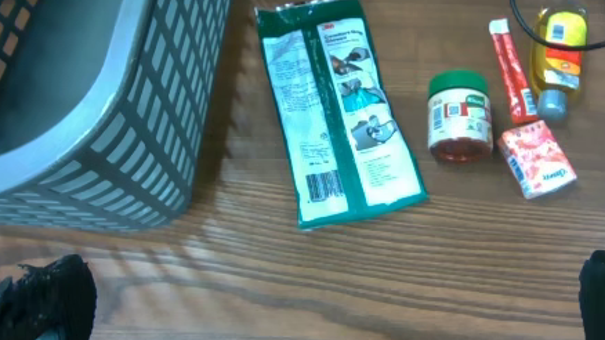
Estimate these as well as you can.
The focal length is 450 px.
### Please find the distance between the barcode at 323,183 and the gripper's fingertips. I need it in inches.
around 15.0 inches

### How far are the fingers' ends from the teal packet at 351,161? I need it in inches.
around 15.4 inches

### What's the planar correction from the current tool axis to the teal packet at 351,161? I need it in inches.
right: 0.1 inches, then down: 7.1 inches

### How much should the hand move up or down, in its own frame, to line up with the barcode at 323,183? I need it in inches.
down: 7.7 inches

